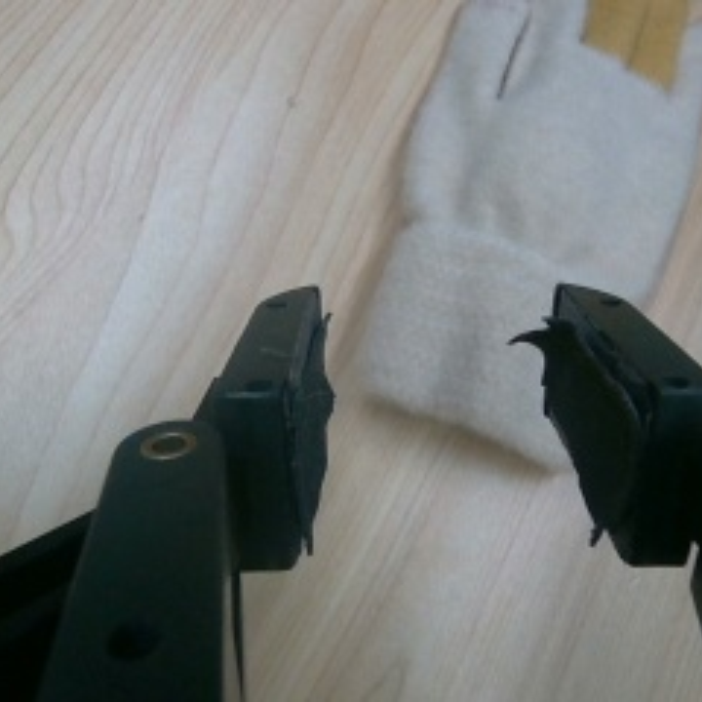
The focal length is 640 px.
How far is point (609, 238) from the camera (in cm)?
19.0
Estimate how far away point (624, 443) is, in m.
0.083
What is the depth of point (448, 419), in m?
0.164
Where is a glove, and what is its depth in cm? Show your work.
Location: (536, 176)
Opposite edges: (404, 168), (663, 258)
Size in the image = sqrt((663 - 404)^2 + (258 - 168)^2) = 274 px
Real size: about 8.6 cm
Depth = focal length * real size / size in the image = 640 * 8.6 / 274 = 20.1 cm
